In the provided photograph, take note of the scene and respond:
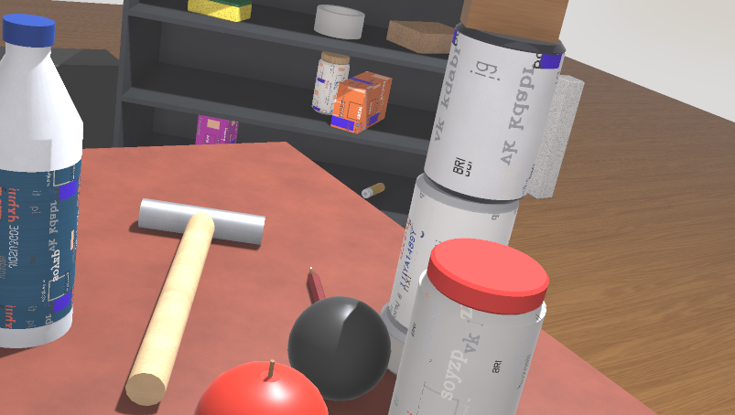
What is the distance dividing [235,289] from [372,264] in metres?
0.145

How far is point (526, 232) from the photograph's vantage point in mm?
2880

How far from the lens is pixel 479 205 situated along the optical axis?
1.879 feet

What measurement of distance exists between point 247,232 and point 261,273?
5.2cm

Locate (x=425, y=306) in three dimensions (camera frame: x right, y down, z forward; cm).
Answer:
(3.3, 5.7, 49.4)

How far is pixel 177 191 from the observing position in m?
0.866

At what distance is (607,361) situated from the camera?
85.46 inches

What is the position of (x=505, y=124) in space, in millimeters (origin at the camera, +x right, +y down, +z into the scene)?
(89, -53, 550)

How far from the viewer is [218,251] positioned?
76.0 cm

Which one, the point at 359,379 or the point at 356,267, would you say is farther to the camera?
the point at 356,267

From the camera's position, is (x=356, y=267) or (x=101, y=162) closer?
(x=356, y=267)

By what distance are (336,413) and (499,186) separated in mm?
187

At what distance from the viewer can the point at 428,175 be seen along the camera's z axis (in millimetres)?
589

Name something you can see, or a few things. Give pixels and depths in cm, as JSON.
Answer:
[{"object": "ball", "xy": [340, 347], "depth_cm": 54.8}, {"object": "jar", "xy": [469, 338], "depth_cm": 47.8}, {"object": "can", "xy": [491, 114], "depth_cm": 54.8}, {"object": "bottle", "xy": [29, 191], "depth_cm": 53.5}]

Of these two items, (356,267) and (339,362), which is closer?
(339,362)

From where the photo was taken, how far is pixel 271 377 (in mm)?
473

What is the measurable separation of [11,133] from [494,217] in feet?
1.017

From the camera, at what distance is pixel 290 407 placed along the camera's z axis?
18.14 inches
